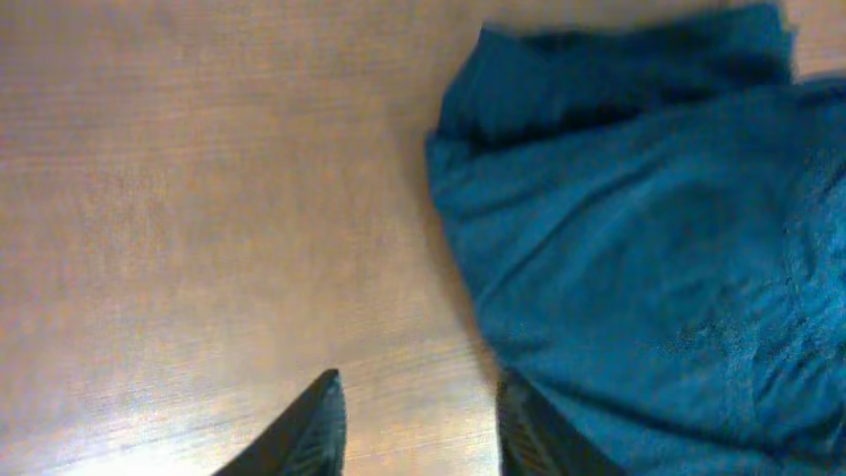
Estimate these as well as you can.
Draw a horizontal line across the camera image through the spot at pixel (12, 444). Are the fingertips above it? yes
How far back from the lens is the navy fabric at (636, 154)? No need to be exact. approx. 270 mm
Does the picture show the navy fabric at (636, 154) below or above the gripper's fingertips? above
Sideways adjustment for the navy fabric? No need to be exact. 134 mm to the right
